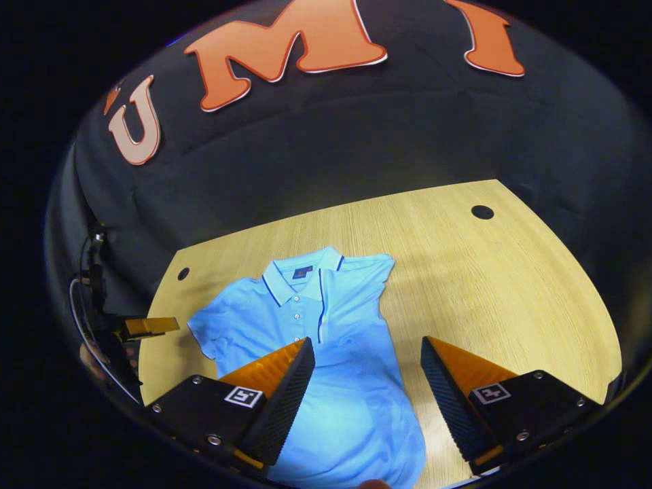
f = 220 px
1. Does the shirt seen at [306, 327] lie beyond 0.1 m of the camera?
Yes.
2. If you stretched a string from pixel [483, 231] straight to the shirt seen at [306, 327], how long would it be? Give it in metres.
They're about 0.384 m apart.
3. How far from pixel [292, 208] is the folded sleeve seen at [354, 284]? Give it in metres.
Around 0.315 m.
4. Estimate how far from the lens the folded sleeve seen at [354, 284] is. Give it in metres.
0.345 m or so.
